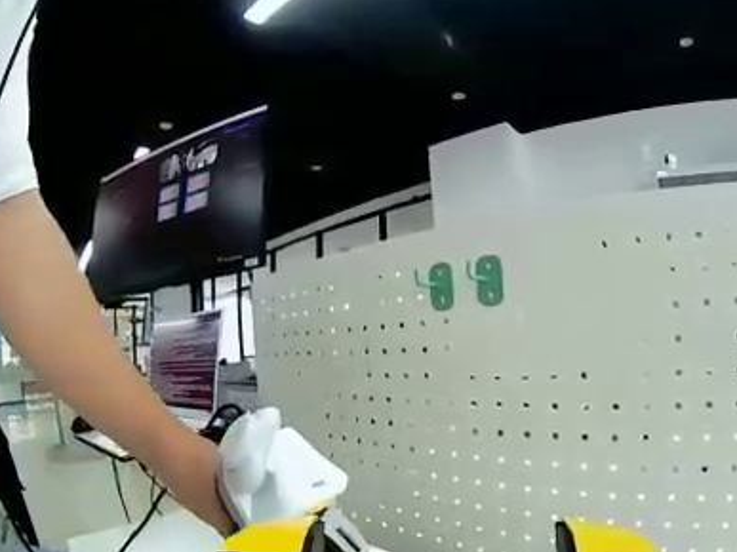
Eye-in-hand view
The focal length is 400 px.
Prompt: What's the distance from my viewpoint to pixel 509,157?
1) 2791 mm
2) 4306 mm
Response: 1) 2791 mm

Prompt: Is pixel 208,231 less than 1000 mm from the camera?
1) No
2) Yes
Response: 2) Yes

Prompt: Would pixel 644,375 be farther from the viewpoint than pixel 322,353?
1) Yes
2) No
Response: 2) No

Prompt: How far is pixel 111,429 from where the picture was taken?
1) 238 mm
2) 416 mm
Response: 1) 238 mm

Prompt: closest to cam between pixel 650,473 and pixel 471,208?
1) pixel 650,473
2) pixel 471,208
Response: 1) pixel 650,473

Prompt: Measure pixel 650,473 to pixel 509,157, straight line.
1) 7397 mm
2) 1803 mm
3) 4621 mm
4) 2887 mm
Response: 4) 2887 mm

